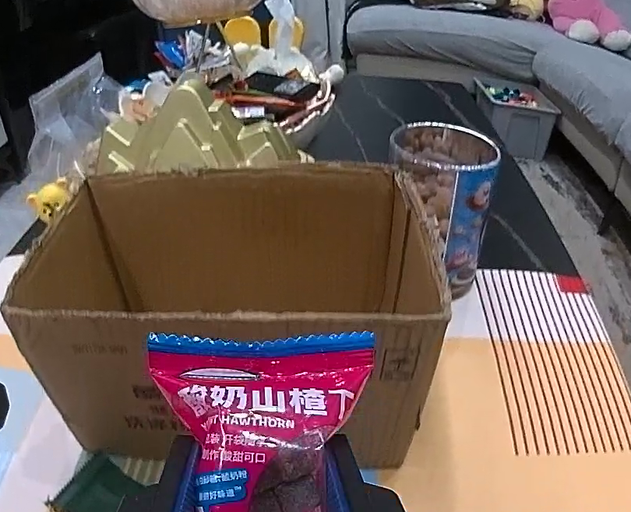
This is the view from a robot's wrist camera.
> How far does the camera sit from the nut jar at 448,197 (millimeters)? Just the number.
380
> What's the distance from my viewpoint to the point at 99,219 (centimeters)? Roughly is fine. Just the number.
35
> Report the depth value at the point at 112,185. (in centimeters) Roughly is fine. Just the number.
33
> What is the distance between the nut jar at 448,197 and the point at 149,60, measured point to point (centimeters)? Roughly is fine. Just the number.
254
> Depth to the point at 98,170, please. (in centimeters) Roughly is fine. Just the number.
39
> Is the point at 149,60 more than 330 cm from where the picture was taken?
nope
